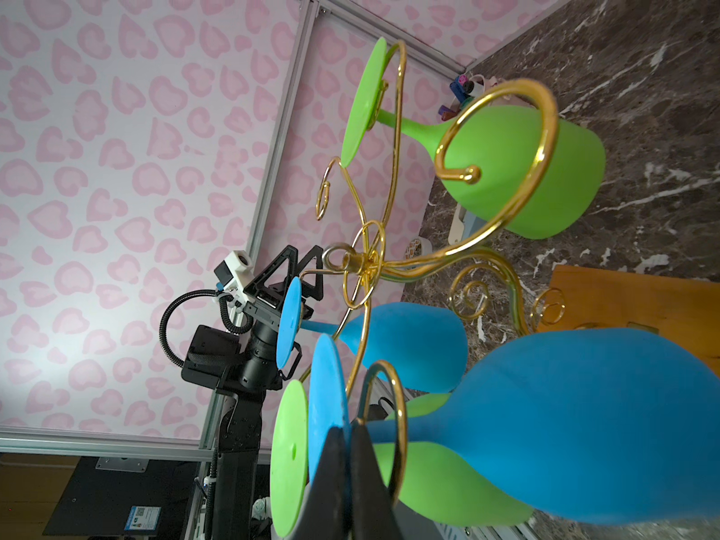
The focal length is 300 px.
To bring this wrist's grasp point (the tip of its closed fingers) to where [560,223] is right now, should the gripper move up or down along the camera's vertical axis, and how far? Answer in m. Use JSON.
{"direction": "up", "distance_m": 0.082}

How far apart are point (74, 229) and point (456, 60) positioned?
948 mm

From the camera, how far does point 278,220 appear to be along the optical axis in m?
0.731

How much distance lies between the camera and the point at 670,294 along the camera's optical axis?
297 millimetres

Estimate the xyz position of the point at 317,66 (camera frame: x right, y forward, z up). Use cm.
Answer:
(-10.1, 70.3, 44.3)

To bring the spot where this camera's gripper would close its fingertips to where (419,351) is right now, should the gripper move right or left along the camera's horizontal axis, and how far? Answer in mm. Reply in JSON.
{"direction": "right", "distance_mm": 58}

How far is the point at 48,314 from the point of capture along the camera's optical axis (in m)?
0.605

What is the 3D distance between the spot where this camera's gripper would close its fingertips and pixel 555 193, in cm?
20.5

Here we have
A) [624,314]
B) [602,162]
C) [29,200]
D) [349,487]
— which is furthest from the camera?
[29,200]

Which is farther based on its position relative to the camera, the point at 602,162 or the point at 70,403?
the point at 70,403

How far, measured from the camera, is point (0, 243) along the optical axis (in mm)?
563

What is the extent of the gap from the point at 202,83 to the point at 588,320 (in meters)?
0.786

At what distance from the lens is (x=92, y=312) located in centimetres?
63.1

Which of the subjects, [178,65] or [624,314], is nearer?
[624,314]

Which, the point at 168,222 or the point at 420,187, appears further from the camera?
the point at 420,187

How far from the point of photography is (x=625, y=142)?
38.1 cm

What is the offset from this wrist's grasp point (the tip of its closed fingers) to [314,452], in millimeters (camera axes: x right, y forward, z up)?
(-14, 24, -17)

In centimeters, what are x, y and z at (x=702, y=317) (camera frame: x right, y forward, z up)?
(29.3, 27.5, -3.8)

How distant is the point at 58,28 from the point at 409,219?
2.703ft

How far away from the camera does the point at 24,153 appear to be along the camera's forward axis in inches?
21.85

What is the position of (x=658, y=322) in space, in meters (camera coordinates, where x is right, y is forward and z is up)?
(0.280, 0.300, -0.046)

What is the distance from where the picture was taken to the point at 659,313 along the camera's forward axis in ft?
0.988

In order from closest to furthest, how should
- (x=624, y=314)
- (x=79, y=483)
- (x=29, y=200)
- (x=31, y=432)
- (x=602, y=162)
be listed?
1. (x=602, y=162)
2. (x=624, y=314)
3. (x=29, y=200)
4. (x=31, y=432)
5. (x=79, y=483)

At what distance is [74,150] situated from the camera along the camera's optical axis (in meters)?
0.581

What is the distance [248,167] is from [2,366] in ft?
2.121

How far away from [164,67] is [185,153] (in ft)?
0.525

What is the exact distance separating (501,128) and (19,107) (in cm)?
84.2
